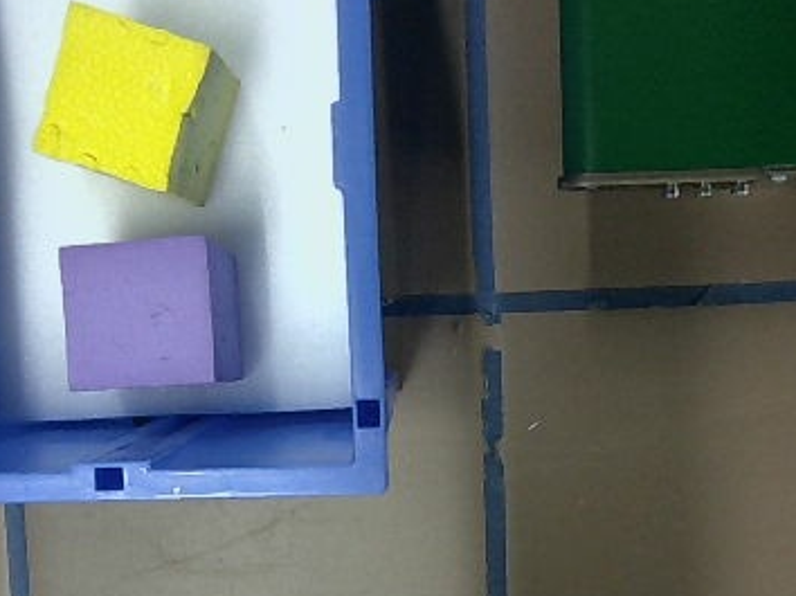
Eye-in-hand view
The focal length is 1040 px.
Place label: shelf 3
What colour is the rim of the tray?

The rim of the tray is blue.

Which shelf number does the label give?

The label gives shelf 3.

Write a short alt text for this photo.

Two coloured blocks sit in a plastic tray on a brown surface marked with tape.

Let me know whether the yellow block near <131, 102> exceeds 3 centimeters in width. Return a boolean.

true

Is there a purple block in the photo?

Yes, there is a purple block in the photo.

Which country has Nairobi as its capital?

Kenya

